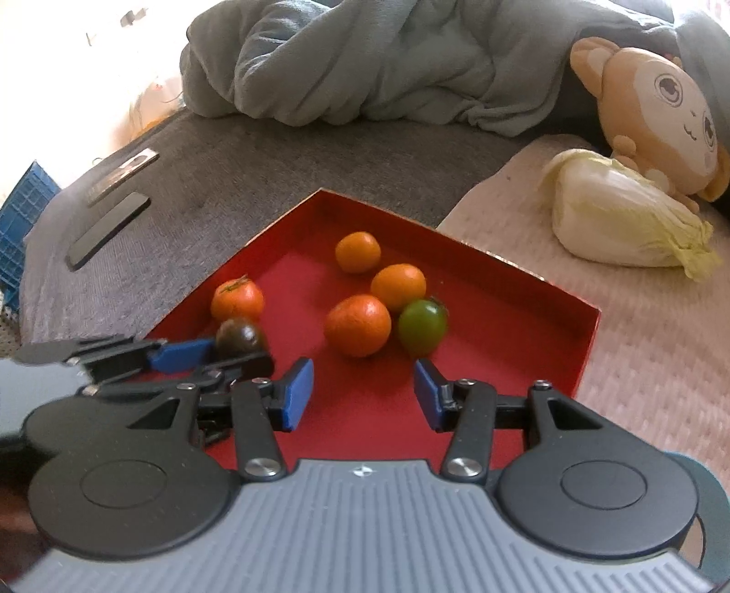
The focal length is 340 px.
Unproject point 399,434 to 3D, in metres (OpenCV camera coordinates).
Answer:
(0.020, 0.083, 0.180)

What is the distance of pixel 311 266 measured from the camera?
26.7 centimetres

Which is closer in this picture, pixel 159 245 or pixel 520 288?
pixel 520 288

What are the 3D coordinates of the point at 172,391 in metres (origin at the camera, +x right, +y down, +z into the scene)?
(-0.055, 0.030, 0.084)

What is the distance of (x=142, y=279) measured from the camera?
29.3 cm

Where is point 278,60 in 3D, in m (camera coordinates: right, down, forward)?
(-0.098, -0.255, 0.316)

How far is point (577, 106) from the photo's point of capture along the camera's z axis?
1.033 ft

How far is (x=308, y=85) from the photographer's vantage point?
0.345 meters

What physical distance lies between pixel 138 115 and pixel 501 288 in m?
1.706

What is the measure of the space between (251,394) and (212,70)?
1.694 feet

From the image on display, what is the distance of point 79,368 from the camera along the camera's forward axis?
0.119 meters

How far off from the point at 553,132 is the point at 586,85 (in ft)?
0.374

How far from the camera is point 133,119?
118.4cm

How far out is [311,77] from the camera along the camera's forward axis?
0.338 m

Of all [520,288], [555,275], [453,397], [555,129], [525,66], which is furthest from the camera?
[555,129]

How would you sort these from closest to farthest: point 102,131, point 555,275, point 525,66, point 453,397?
point 453,397, point 555,275, point 525,66, point 102,131

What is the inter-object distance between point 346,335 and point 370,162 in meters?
0.235

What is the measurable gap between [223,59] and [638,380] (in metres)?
0.601

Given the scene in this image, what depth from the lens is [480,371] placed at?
0.643 ft

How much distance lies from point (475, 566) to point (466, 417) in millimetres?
47

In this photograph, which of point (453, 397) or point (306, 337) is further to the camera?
point (306, 337)

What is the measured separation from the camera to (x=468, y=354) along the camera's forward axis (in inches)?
8.03

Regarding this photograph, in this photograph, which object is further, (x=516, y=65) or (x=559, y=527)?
(x=516, y=65)
